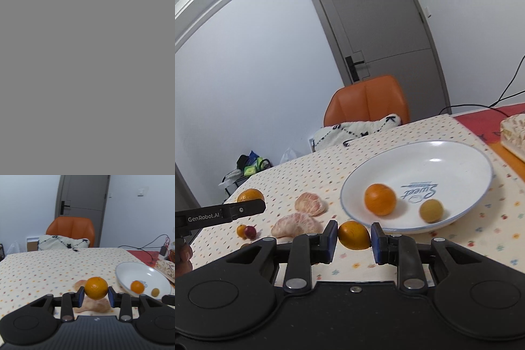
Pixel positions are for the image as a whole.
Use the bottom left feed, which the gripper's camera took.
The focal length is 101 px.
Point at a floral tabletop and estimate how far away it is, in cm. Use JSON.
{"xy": [43, 269], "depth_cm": 32.7}
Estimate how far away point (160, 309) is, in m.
0.058
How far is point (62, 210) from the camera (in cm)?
139.3
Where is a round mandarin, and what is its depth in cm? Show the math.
Position in the image: (95, 288)
Edge pixels: (84, 288), (108, 288)
Size in pixels = 108 - 84 = 24 px
Physical size ≈ 3.5 cm
Distance from the camera = focal length * physical size / size in pixels = 101 * 3.5 / 24 = 14.7 cm
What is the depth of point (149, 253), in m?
0.695
